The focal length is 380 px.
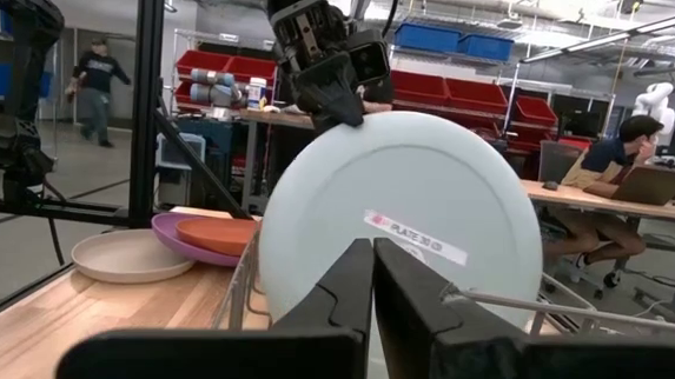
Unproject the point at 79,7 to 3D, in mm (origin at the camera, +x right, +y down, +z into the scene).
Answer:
(-3222, -2272, 4657)

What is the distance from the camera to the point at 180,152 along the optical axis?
0.727 metres

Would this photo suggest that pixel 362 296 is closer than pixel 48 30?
Yes

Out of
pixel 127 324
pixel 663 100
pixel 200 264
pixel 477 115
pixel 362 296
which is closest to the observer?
pixel 362 296

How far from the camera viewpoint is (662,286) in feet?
9.598

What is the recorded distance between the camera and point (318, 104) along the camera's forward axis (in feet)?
1.184

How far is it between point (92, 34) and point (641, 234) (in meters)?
6.157

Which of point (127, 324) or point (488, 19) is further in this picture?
point (488, 19)

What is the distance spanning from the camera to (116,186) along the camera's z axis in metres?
3.540

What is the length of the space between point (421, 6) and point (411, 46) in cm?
150.6

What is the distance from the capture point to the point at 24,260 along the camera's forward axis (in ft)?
7.592

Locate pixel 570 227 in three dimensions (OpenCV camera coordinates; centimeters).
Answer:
(164.7, 27.1, 267.4)

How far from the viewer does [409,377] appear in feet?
0.232

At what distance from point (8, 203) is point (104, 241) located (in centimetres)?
29.7

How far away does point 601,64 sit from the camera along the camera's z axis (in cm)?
478.5

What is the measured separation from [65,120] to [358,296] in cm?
582.0

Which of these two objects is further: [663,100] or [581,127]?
[581,127]

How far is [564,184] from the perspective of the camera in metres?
2.604

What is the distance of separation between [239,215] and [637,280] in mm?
3463

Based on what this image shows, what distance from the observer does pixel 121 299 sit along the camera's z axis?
49.6 centimetres

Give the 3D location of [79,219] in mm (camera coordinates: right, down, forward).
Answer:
(-525, 61, 765)

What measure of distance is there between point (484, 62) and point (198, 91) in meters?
2.409

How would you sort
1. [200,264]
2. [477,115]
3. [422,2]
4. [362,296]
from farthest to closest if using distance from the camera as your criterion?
[422,2], [477,115], [200,264], [362,296]
